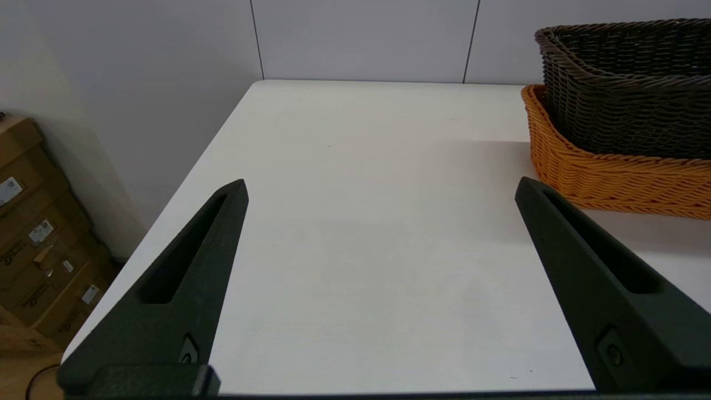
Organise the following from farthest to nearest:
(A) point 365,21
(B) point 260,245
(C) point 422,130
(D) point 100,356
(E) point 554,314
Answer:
(A) point 365,21
(C) point 422,130
(B) point 260,245
(E) point 554,314
(D) point 100,356

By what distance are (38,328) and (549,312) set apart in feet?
4.040

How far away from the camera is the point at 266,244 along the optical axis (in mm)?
378

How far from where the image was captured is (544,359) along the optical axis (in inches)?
11.51

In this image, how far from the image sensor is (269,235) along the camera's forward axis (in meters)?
0.388

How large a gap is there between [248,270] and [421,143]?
0.319m

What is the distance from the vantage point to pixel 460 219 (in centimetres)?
41.8

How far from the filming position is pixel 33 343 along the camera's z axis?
3.265ft

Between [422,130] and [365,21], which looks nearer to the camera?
[422,130]

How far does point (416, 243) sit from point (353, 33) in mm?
446

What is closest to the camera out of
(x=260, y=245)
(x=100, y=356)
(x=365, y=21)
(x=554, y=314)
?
(x=100, y=356)

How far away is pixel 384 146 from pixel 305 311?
289mm

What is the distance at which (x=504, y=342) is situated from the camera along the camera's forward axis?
0.995 ft

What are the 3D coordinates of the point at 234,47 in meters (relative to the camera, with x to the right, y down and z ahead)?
(-0.238, -0.296, 0.669)

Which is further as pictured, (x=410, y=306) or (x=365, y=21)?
(x=365, y=21)

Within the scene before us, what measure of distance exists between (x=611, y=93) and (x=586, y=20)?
39.3 cm

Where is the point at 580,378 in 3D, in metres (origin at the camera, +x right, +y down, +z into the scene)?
(0.174, 0.138, 0.281)

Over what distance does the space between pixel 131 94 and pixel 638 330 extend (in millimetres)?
897

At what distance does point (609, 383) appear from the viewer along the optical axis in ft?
0.250

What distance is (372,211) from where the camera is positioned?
0.422 m

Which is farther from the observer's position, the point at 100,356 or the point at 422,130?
the point at 422,130

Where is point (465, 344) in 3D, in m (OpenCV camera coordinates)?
(0.088, 0.118, 0.300)

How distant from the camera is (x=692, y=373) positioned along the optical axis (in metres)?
0.061
